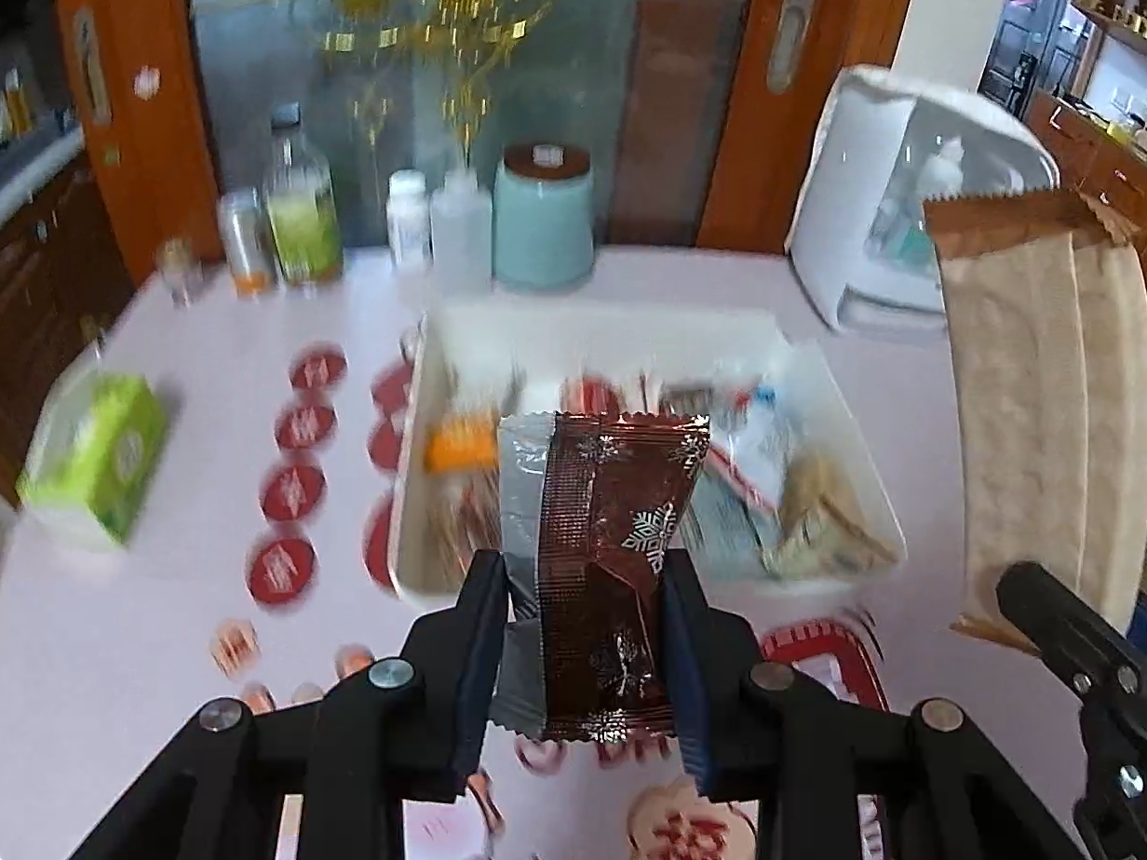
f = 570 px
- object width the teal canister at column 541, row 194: 9.6 centimetres.
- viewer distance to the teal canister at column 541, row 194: 50.8 centimetres.
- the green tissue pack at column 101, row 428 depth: 33.9 centimetres.
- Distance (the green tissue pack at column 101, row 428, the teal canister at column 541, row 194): 43.9 centimetres.
